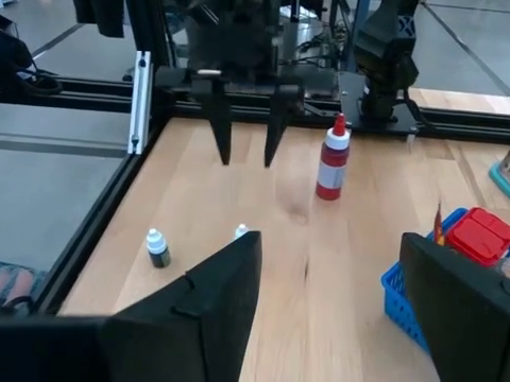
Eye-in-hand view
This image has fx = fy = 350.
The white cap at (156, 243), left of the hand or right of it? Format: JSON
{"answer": "left"}
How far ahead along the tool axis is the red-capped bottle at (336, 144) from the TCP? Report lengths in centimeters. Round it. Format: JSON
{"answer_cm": 30}
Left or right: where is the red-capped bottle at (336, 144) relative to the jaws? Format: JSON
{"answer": "right"}
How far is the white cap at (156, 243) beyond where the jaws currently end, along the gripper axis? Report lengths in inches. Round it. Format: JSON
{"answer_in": 8}
